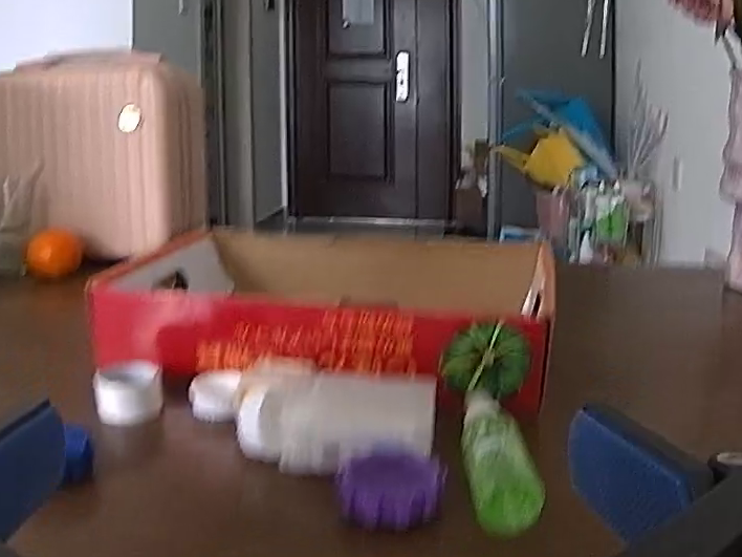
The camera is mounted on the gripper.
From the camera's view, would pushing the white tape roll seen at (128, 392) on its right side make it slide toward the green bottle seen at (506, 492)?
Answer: No
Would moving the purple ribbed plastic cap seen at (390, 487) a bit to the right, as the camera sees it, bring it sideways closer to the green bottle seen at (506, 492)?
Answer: Yes
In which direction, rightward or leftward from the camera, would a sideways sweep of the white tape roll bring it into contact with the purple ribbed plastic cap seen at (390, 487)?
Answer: Rightward
